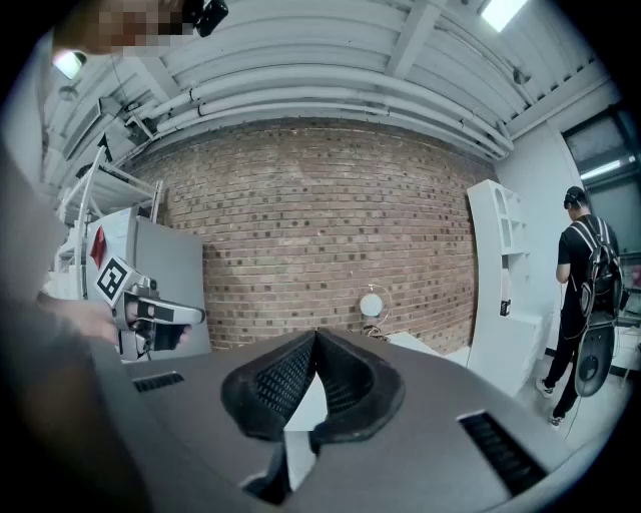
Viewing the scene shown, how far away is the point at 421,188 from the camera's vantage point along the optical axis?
1.068 m

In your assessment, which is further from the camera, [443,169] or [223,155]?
[443,169]

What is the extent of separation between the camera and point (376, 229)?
1.017 meters

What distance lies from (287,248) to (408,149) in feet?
4.467

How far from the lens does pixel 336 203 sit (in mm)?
1009

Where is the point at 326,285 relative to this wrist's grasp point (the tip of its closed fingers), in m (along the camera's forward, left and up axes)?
(0.865, -0.056, -0.148)

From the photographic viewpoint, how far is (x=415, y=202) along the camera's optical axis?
105.4cm

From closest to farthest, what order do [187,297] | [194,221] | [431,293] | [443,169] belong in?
1. [187,297]
2. [194,221]
3. [431,293]
4. [443,169]

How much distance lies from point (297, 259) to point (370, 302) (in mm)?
515

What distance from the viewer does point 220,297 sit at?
3.016ft

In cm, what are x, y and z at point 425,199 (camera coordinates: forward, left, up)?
(106.3, -88.3, 44.9)

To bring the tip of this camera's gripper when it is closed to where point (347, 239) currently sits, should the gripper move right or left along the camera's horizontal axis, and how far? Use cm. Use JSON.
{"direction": "right", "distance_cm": 19.8}

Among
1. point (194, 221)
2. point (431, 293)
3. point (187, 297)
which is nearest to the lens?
point (187, 297)

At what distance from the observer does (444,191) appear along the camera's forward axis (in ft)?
3.562

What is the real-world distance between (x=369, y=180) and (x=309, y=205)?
0.491 m

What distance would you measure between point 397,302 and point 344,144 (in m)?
1.273

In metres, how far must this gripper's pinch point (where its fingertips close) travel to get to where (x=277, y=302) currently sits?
0.914

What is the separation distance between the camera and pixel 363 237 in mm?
1007

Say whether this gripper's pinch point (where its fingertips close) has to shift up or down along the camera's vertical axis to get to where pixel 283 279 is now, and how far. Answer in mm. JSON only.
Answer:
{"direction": "down", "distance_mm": 108}

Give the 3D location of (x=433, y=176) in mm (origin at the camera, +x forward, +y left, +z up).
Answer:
(1087, -1035, 698)

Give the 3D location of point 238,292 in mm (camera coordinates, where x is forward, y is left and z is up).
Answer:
(931, 532, -254)

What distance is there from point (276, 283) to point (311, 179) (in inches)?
29.52

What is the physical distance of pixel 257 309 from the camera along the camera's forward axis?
3.061 feet

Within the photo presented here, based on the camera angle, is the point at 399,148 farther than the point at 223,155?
Yes

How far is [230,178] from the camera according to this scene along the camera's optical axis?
0.972m

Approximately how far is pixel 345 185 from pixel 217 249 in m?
1.002

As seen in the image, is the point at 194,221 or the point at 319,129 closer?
the point at 194,221
